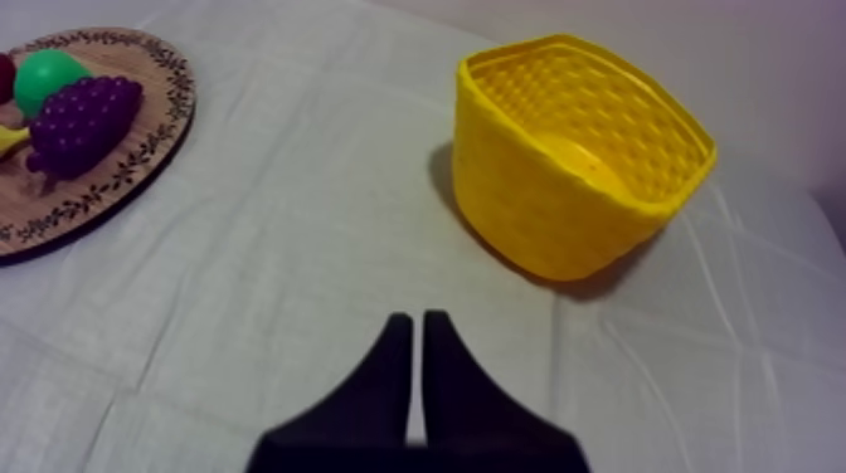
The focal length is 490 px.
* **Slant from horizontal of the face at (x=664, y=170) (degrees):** 76°
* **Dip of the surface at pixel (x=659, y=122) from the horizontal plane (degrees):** 83°
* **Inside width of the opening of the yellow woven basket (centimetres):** 20.7 centimetres
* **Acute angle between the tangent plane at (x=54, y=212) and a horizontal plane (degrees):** 6°
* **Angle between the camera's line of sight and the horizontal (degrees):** 48°
